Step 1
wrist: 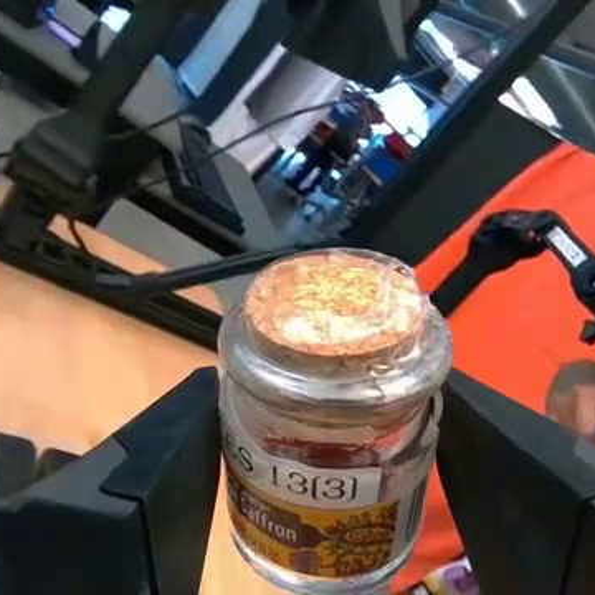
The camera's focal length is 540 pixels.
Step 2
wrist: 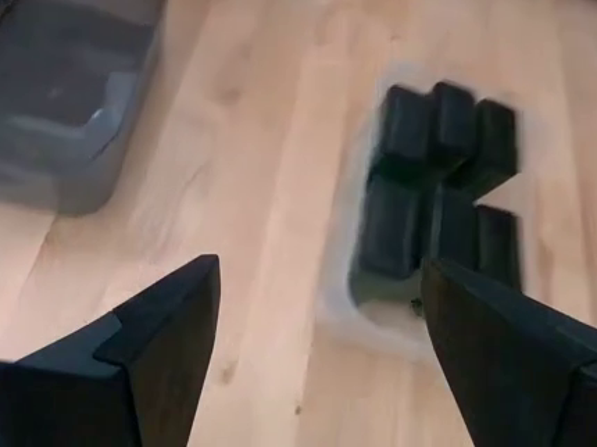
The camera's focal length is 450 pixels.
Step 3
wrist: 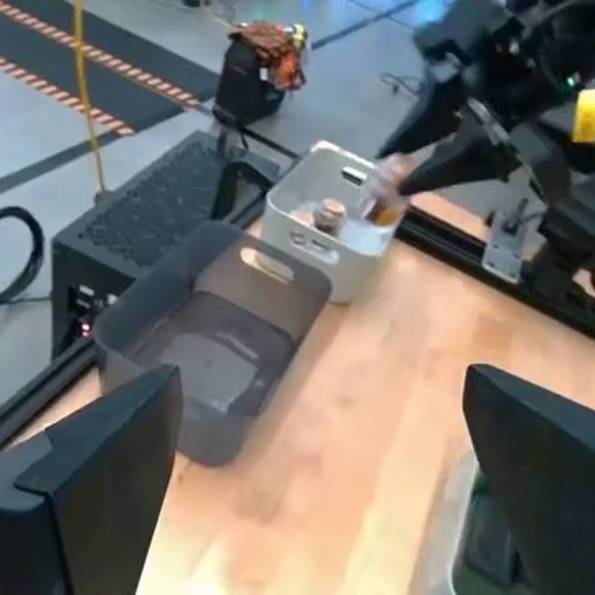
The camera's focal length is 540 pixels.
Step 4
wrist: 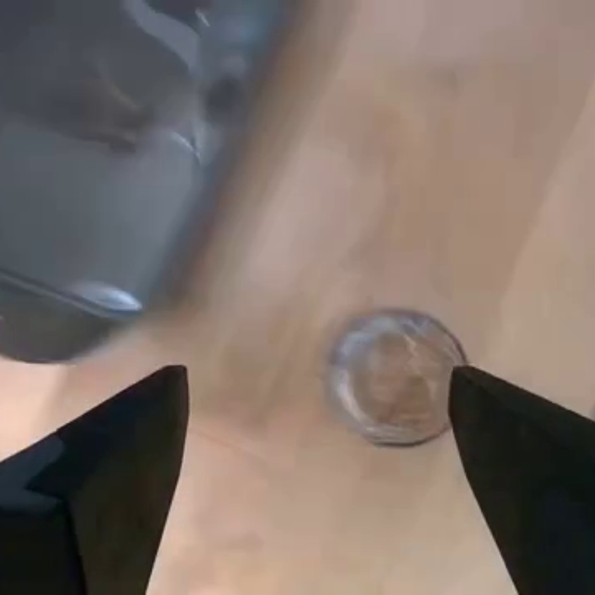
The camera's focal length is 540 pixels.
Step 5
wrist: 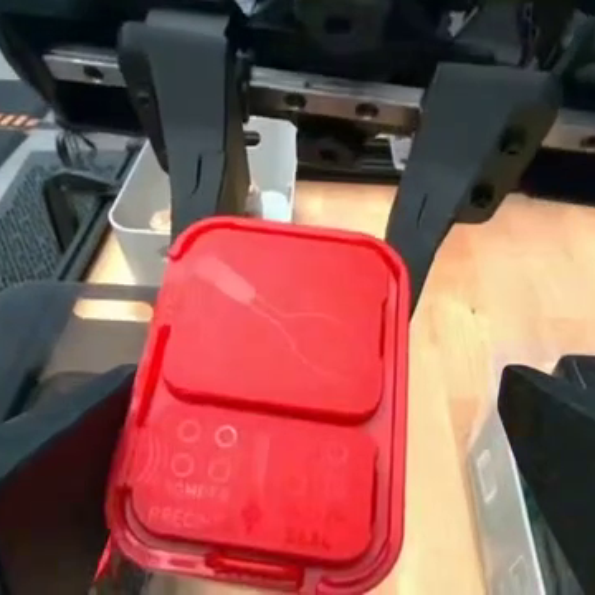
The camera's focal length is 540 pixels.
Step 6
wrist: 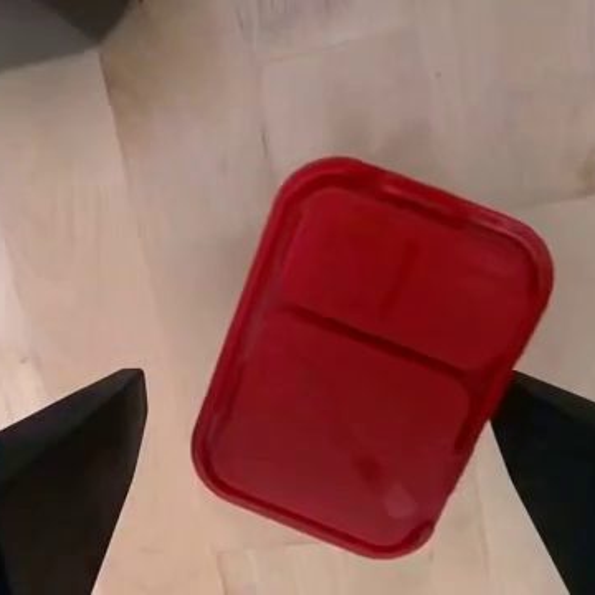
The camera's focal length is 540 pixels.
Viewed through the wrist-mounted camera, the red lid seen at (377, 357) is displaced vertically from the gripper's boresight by 14 mm up.
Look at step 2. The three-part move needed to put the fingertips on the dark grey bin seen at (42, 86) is 189 mm left, 22 mm up and 246 mm forward.
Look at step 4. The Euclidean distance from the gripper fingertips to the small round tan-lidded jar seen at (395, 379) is 99 mm.
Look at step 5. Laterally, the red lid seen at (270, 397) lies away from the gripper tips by 11 mm left.
